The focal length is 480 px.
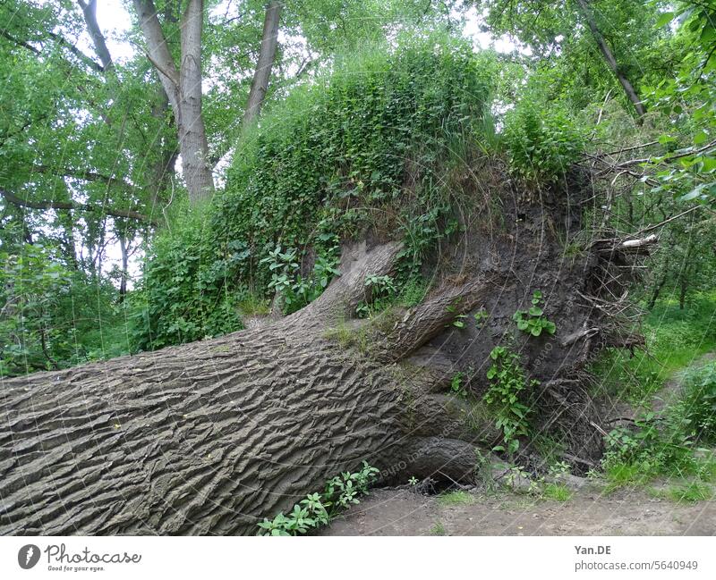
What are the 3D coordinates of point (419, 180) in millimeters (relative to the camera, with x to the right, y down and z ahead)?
(616, -1107, 4844)

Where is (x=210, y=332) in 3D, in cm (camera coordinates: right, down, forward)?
(-169, 49, 554)

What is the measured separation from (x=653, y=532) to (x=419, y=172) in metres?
3.48

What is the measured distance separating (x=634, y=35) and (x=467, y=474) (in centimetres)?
712

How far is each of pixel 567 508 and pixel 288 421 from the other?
6.81 ft

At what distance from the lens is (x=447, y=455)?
4.26 m

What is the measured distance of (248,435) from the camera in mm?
3277

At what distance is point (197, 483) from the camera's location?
2.87m

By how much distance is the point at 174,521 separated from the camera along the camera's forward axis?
8.79ft

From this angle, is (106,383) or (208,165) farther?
(208,165)

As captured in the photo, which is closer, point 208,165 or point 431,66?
point 431,66

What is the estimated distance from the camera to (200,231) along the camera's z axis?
589 cm

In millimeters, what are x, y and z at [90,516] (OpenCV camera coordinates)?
(-1355, 1148, 2443)

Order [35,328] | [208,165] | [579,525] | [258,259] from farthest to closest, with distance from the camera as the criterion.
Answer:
1. [208,165]
2. [258,259]
3. [35,328]
4. [579,525]

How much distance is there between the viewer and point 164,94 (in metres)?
6.66

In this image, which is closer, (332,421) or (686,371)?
(332,421)

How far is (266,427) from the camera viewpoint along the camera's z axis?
3393 mm

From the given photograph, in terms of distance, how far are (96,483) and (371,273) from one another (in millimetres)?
2929

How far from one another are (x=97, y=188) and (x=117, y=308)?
1.15 meters

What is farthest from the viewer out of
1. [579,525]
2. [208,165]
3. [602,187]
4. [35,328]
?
[208,165]

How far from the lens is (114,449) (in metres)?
2.75

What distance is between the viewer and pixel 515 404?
4305 mm

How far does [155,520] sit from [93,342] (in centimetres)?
233
